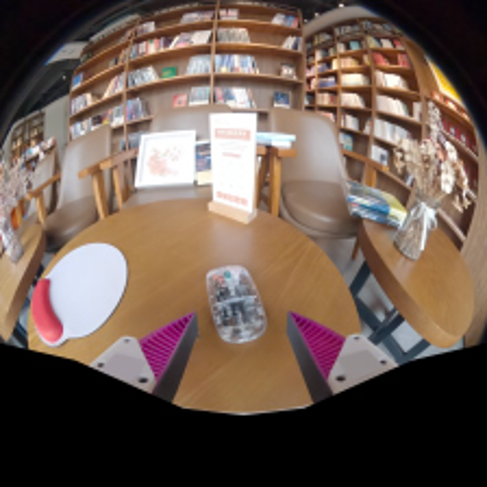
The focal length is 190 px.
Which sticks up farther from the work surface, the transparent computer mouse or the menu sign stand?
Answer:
The menu sign stand
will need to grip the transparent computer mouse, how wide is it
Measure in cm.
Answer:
5.8 cm
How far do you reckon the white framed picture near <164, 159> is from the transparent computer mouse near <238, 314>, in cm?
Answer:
86.1 cm
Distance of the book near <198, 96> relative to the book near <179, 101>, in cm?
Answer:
31.4 cm
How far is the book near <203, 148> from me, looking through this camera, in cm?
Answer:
83.5 cm
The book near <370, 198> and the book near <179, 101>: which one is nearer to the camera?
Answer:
The book near <370, 198>
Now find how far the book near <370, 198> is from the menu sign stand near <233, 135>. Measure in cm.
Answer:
41.5 cm
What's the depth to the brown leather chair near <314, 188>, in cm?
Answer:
87.5 cm
